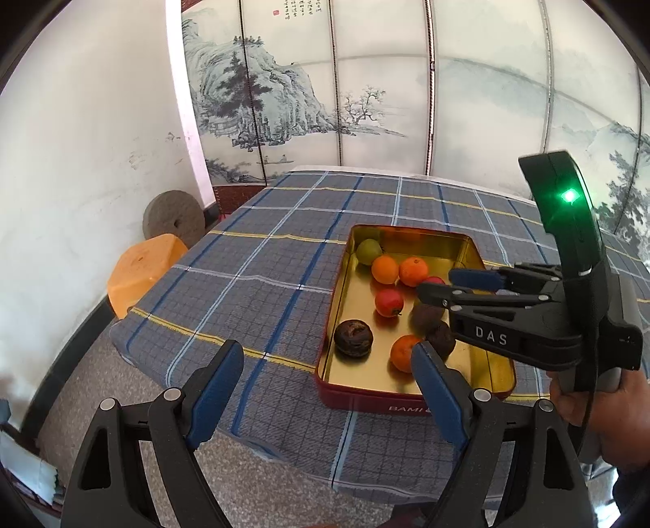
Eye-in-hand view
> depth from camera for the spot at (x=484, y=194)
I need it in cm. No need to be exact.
54 centimeters
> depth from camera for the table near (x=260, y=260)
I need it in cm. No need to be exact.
38 centimeters
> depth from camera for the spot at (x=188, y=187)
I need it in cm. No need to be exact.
151 centimeters
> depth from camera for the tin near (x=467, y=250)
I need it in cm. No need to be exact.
31 centimeters
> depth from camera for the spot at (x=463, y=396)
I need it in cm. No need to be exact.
7 centimeters
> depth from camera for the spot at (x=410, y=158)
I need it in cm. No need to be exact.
94 centimeters
